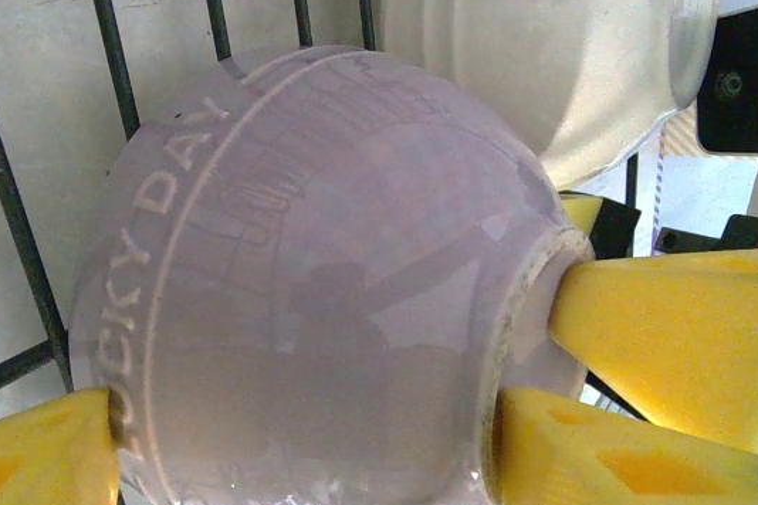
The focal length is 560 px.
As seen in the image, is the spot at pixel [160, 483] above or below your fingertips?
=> below
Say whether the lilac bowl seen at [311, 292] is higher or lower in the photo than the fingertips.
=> higher
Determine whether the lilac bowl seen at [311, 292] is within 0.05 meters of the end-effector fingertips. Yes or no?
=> yes
